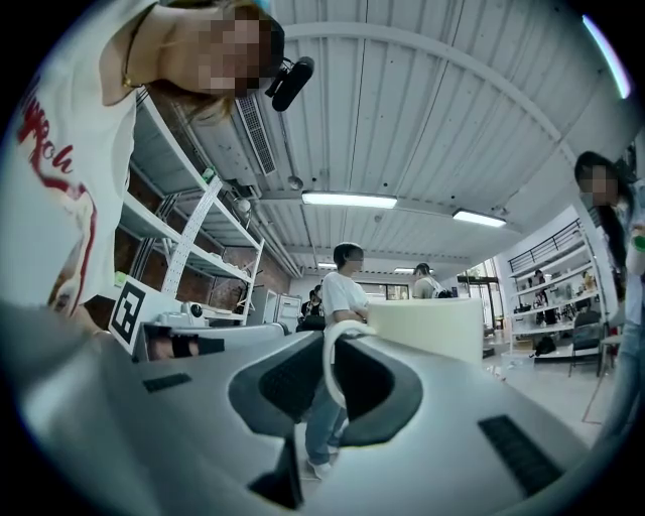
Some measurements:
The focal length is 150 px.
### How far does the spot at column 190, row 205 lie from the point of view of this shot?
~1.07 metres.

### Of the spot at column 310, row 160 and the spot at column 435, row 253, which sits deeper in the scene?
The spot at column 435, row 253.

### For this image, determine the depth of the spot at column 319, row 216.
~2.80 metres.

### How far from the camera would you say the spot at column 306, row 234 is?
~3.46 metres.

